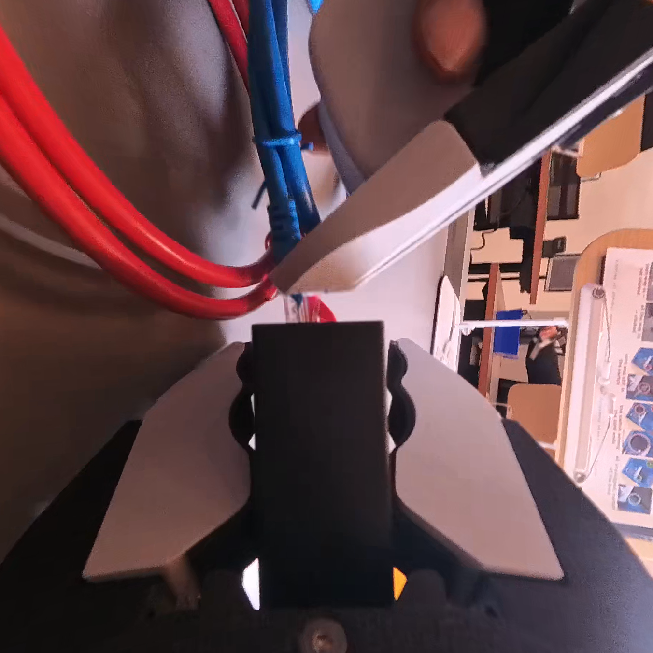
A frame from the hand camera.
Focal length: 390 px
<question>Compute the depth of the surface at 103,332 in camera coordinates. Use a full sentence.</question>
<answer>The range from the camera to the surface at 103,332 is 10.2 centimetres.</answer>
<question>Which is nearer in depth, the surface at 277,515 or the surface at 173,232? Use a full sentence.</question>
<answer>Depth-wise, of the surface at 277,515 and the surface at 173,232, the nearer is the surface at 277,515.</answer>
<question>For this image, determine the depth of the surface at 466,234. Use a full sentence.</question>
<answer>The range from the camera to the surface at 466,234 is 63.7 centimetres.</answer>
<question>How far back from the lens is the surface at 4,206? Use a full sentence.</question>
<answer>Relative to the camera, the surface at 4,206 sits at a depth of 8.4 centimetres.</answer>
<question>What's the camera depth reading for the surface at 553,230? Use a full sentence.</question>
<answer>The surface at 553,230 lies at roughly 438.4 centimetres from the camera.</answer>
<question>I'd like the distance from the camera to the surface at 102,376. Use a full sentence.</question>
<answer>The estimated depth of the surface at 102,376 from the camera is 10.2 centimetres.</answer>
